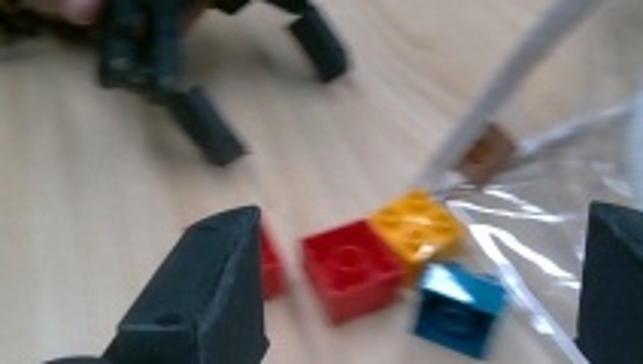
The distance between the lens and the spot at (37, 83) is 0.367 m.
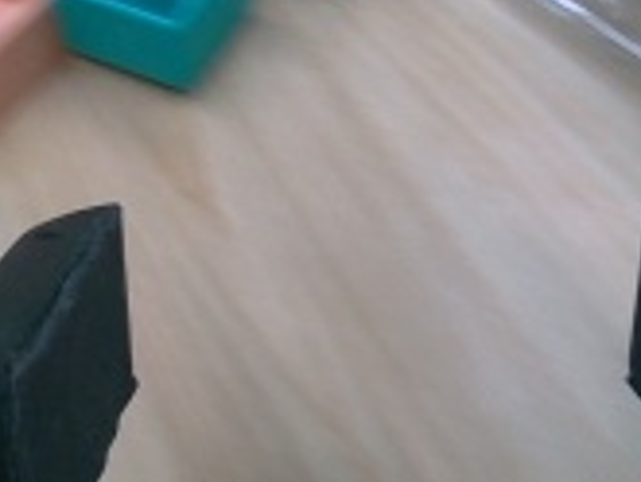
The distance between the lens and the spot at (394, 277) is 0.160 m.
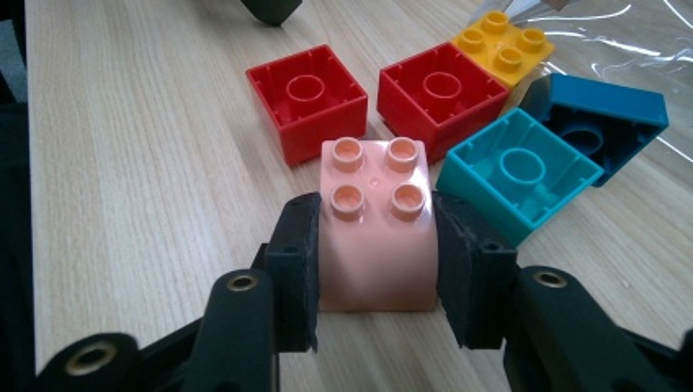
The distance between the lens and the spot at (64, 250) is 0.112 m.
